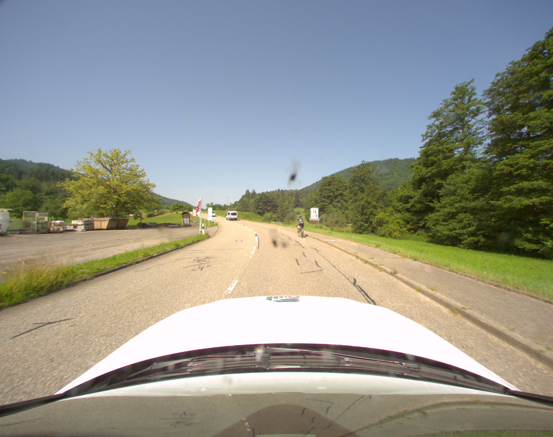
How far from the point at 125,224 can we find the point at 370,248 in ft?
97.7

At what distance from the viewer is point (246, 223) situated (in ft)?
137

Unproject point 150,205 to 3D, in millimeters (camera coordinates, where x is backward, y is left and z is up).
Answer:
(-30174, 18865, 1750)

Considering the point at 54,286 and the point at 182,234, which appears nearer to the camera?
the point at 54,286

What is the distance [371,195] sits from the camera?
4625 cm

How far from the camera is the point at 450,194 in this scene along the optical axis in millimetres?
26476

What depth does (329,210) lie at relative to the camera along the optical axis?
230ft

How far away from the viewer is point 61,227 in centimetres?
1970

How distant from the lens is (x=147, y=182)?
2949 centimetres

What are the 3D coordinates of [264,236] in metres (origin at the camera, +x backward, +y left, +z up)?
(-17.37, 1.32, -1.59)

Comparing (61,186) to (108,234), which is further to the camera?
(61,186)

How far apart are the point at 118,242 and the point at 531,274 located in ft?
71.1

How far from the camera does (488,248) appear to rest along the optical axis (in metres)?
22.5

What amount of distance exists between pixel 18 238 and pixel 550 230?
4145 cm

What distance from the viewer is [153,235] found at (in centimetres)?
1970

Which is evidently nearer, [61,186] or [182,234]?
[182,234]

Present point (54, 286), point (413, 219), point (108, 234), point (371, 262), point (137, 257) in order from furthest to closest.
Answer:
1. point (413, 219)
2. point (108, 234)
3. point (137, 257)
4. point (371, 262)
5. point (54, 286)

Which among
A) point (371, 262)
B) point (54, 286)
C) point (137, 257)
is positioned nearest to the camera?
point (54, 286)

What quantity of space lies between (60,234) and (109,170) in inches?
492

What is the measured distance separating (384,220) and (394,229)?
276cm

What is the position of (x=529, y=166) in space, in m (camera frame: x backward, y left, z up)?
(-16.93, -20.41, 4.05)

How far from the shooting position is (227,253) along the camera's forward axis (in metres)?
9.35

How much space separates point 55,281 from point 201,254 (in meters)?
4.70
